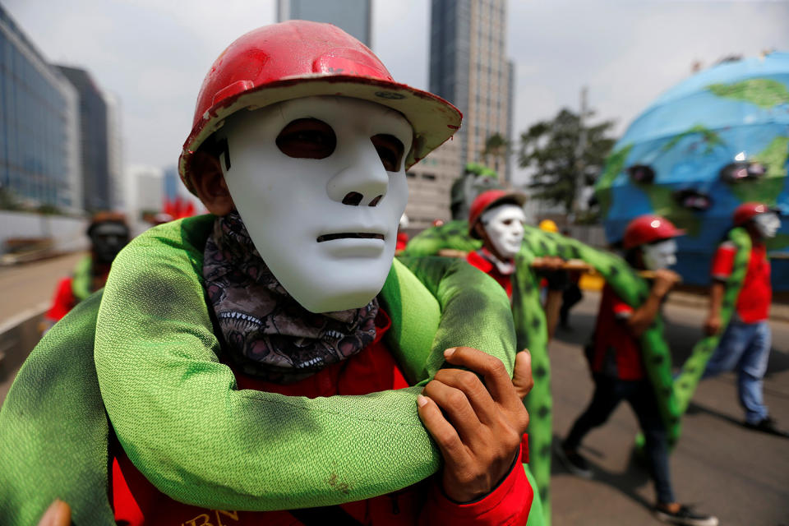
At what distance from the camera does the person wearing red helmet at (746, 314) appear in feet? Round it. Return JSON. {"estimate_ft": 12}
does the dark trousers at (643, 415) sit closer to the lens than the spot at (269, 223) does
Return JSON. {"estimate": false}
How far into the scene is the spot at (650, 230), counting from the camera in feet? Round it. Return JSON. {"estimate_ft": 10}
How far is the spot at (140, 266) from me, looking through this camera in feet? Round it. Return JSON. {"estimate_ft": 3}
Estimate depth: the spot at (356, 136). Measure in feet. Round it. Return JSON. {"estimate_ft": 4}
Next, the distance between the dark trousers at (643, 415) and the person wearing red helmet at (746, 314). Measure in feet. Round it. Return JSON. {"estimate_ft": 5}
